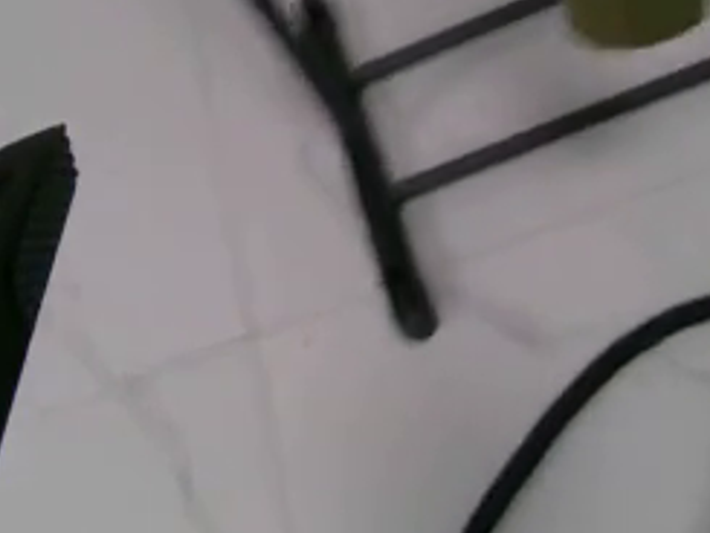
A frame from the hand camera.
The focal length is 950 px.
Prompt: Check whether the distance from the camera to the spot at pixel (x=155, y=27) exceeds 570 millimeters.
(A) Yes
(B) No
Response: A

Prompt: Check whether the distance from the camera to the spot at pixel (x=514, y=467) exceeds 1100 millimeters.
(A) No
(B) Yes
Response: A

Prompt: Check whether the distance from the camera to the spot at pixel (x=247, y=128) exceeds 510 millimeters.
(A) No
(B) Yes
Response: B

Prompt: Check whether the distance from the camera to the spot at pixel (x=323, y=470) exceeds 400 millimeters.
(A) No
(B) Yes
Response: B

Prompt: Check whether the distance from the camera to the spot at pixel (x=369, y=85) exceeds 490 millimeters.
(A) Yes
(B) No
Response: A

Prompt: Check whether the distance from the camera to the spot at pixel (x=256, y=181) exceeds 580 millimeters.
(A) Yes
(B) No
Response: A

